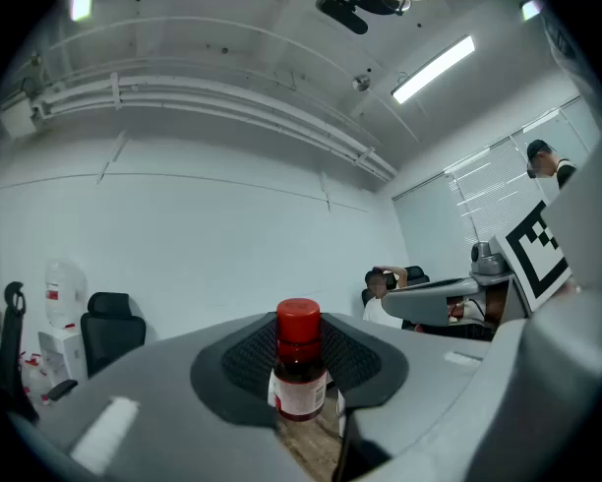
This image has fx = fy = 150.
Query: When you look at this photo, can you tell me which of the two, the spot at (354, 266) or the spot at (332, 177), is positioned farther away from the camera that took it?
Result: The spot at (332, 177).
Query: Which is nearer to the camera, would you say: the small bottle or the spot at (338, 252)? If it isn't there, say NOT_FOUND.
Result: It's the small bottle.
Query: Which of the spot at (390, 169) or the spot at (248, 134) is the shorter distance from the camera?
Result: The spot at (248, 134), by the look of it.
